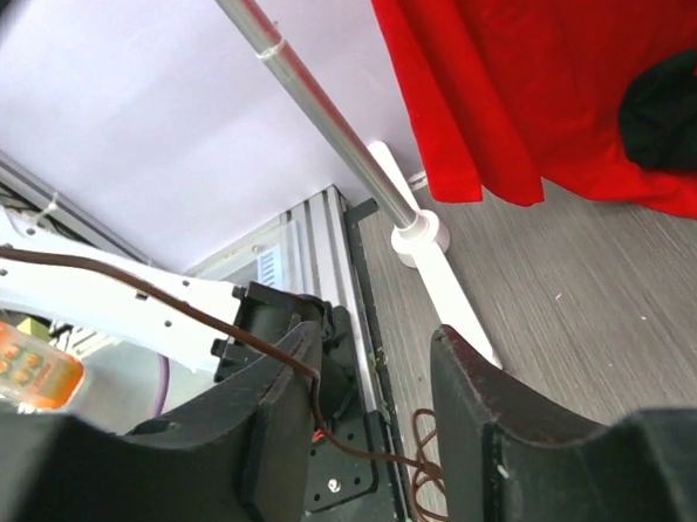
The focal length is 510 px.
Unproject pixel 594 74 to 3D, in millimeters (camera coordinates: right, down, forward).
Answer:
(197, -149, 393)

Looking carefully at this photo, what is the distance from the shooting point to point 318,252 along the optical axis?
633mm

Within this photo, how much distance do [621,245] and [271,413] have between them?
1.363 feet

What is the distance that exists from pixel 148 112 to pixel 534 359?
1.634 feet

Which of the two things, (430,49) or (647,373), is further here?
(647,373)

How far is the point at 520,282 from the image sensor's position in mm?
449

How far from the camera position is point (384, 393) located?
46.3cm

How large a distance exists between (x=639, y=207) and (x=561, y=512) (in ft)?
1.48

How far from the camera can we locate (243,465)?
6.7 cm

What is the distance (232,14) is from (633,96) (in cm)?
33.5

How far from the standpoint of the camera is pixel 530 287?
1.449ft

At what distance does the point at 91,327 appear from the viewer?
0.38 meters

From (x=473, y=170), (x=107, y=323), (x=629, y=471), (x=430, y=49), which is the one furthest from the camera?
(x=107, y=323)

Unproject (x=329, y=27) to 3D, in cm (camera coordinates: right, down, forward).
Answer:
(-1.9, -25.3, 55.6)

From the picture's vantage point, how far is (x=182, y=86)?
584 mm

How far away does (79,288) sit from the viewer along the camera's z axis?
0.36m

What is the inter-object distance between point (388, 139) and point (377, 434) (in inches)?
15.10

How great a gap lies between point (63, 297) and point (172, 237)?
14.80 inches

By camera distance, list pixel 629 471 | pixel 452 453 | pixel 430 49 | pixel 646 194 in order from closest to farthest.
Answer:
pixel 629 471, pixel 452 453, pixel 430 49, pixel 646 194

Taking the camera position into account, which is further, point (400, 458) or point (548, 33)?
point (400, 458)

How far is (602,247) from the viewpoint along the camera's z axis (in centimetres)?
42.5

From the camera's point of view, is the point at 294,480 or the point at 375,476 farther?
the point at 375,476

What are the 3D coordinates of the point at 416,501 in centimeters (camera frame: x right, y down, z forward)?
(5.4, 18.9, 38.8)
